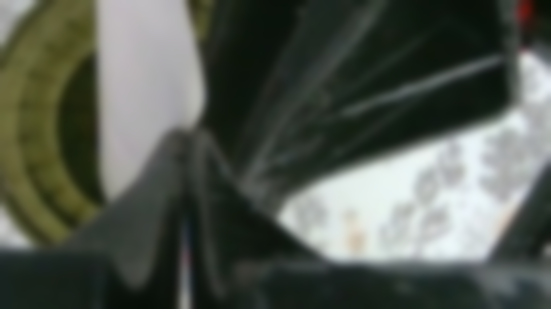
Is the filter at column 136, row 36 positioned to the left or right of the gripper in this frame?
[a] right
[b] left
b
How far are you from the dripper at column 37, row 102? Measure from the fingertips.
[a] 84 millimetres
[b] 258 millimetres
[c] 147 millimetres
a
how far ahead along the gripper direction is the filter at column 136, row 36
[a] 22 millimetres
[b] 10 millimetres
a
